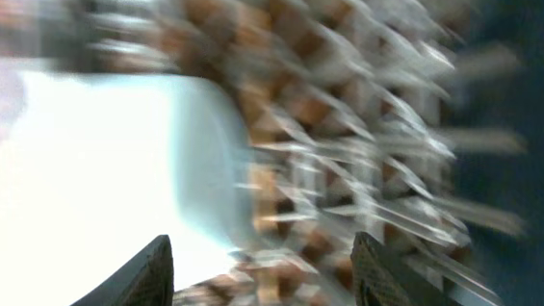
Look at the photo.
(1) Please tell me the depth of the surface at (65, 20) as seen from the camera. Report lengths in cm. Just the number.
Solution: 21.0
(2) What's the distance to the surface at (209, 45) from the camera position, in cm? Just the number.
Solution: 22.8
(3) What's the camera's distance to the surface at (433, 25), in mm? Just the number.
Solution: 254
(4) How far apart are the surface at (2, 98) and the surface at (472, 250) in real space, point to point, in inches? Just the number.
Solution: 13.6
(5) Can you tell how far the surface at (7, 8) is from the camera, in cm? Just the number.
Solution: 20.8
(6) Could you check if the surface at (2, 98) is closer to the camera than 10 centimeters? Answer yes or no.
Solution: No
